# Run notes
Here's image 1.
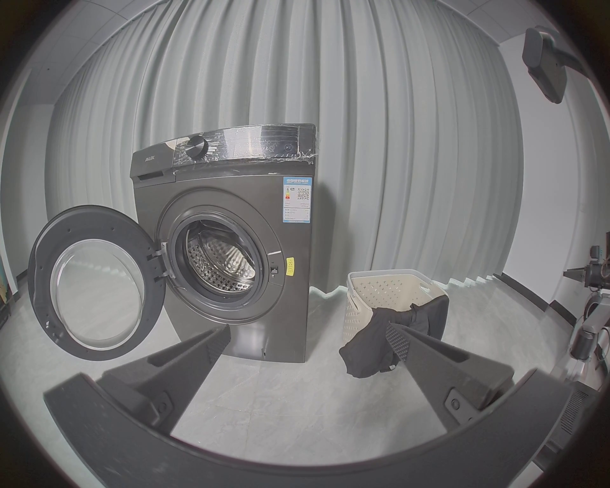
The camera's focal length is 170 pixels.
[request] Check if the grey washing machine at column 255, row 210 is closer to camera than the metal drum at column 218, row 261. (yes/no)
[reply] Yes
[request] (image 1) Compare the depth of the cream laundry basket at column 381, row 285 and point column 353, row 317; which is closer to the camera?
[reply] Point column 353, row 317
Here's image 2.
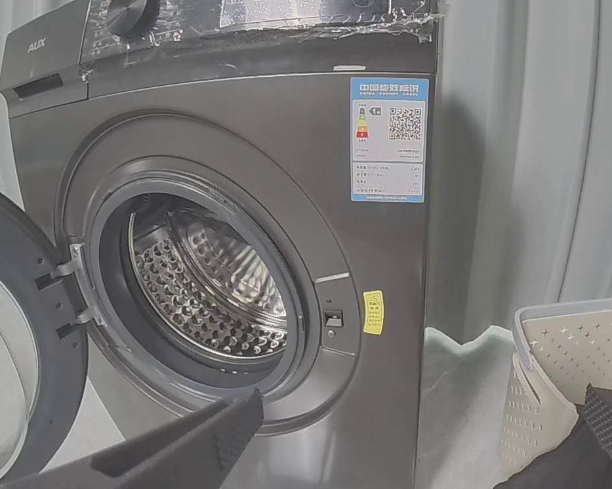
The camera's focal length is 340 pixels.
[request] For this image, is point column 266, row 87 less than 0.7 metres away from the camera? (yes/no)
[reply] Yes
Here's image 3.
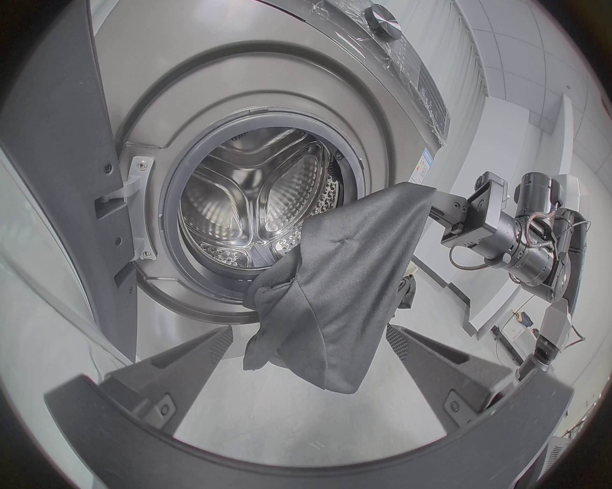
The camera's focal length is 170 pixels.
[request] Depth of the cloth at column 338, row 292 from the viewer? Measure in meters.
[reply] Approximately 0.174 metres
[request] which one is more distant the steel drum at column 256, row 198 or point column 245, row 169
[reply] The steel drum at column 256, row 198
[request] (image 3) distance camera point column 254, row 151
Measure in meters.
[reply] Approximately 0.405 metres
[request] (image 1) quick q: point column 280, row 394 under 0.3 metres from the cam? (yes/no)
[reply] No
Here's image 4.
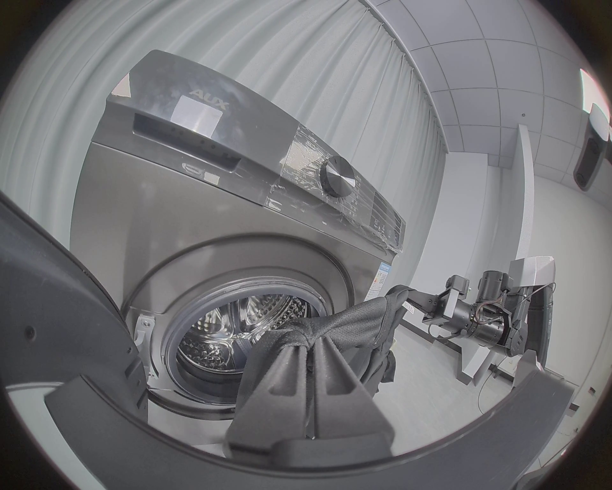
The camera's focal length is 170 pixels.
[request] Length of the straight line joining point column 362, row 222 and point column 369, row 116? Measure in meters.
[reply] Approximately 1.147 metres
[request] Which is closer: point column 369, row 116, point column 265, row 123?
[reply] Point column 265, row 123
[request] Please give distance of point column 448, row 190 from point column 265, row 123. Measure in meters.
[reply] Approximately 3.033 metres
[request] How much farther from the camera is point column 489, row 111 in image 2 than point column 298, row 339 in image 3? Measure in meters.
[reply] 0.484 metres
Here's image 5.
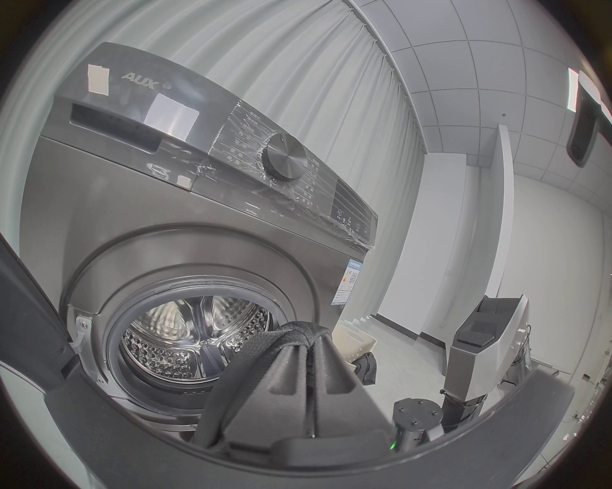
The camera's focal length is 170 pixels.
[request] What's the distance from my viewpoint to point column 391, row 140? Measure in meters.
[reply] Approximately 1.419 metres
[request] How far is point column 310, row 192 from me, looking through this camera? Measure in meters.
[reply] Approximately 0.237 metres
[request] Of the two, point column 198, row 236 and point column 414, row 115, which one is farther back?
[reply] Point column 414, row 115
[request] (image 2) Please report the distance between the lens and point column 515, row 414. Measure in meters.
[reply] Approximately 0.501 metres
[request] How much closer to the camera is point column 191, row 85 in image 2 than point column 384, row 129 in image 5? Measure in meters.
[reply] 0.965 metres
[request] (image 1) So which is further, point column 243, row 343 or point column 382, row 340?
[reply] Point column 243, row 343
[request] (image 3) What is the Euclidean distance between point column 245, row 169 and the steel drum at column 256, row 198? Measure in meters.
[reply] Approximately 0.099 metres
